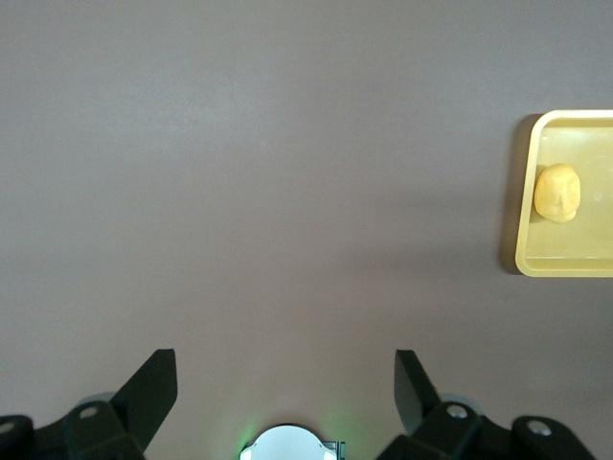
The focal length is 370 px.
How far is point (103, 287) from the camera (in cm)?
66.6
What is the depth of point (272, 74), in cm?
57.6
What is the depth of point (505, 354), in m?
0.663
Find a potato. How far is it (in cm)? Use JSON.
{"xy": [558, 186], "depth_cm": 56.4}
